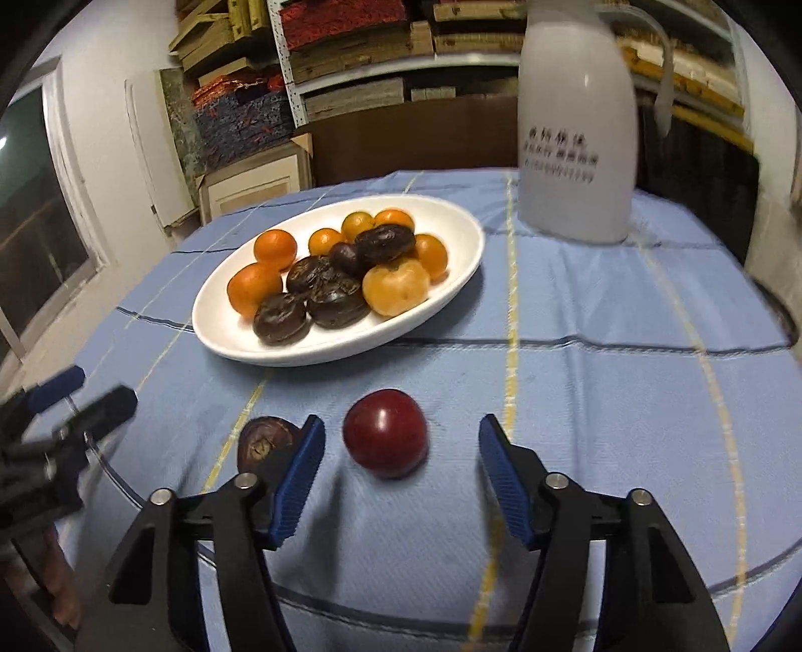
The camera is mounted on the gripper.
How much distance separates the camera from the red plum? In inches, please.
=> 5.0
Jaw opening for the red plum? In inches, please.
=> 1.5
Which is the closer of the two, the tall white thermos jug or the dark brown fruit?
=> dark brown fruit
